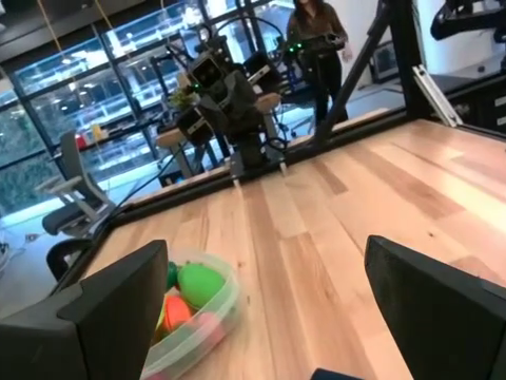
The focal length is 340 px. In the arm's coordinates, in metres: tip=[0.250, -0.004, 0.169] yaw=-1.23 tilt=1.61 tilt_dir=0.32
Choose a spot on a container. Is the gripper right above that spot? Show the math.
Container: pixel (186, 346)
Going straight down, the gripper lands: below the image
Offset right in the image ~ -0.106 m
Offset up in the image ~ 0.145 m
Image right, in the arm's axes = (cos(yaw), sin(yaw)) = (cos(-1.23), sin(-1.23)) = (0.334, -0.942)
Image up, in the arm's axes = (-sin(yaw), cos(yaw)) = (0.942, 0.334)
Move = offset right * image right + offset up * image up = -0.106 * (0.334, -0.942) + 0.145 * (0.942, 0.334) = (0.101, 0.148) m
Target = tip + move = (0.250, -0.004) + (0.101, 0.148) = (0.351, 0.144) m
Length of the move = sqrt(0.101**2 + 0.148**2) = 0.179 m
Lined up (within 0.02 m)? 0.179 >= 0.02, so no
